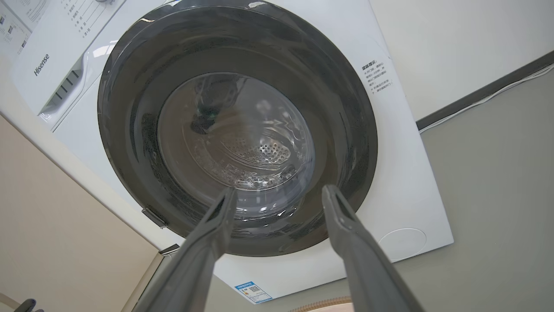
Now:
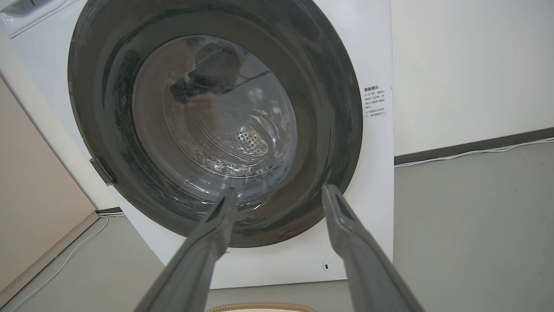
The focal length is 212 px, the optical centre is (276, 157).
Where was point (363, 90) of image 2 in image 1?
[361, 69]
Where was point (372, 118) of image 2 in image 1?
[380, 93]
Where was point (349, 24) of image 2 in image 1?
[326, 14]
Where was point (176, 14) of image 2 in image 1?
[172, 64]
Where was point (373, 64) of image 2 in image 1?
[362, 42]
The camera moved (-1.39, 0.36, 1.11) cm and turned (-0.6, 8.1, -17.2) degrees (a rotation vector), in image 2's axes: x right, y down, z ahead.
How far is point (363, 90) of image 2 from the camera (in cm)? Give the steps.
In image 1: (361, 69)
Lens distortion: small
Corrected for the turn = (361, 69) rotated by (0.6, -8.1, 17.2) degrees = (350, 94)
Parallax in x = 350 − 363 = -13 px
Pixels from centre = 350 − 276 = 74 px
Depth = (focal length × move right − pixels from centre × move ahead) ÷ parallax = (212 × (-1.39) − 74 × 1.11) ÷ (-13) = (-294.68 − 82.14) ÷ (-13) = -376.82 ÷ (-13) = 29.0 cm
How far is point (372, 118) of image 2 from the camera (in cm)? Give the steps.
In image 1: (380, 93)
Lens distortion: small
Corrected for the turn = (380, 93) rotated by (0.6, -8.1, 17.2) degrees = (359, 122)
Parallax in x = 359 − 372 = -13 px
Pixels from centre = 359 − 276 = 83 px
Depth = (focal length × move right − pixels from centre × move ahead) ÷ parallax = (212 × (-1.39) − 83 × 1.11) ÷ (-13) = (-294.68 − 92.13) ÷ (-13) = -386.81 ÷ (-13) = 29.8 cm
